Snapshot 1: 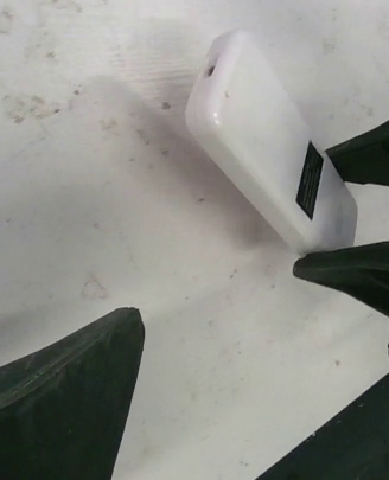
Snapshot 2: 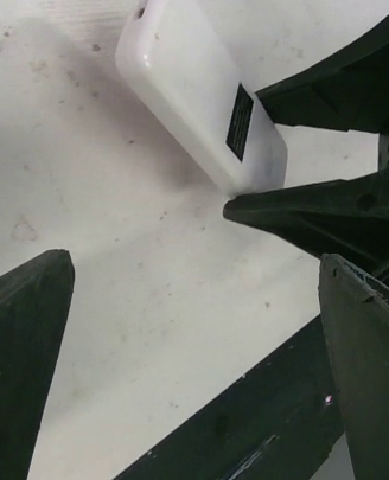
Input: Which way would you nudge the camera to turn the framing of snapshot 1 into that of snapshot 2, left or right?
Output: right
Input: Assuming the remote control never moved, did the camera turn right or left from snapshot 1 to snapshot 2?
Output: right
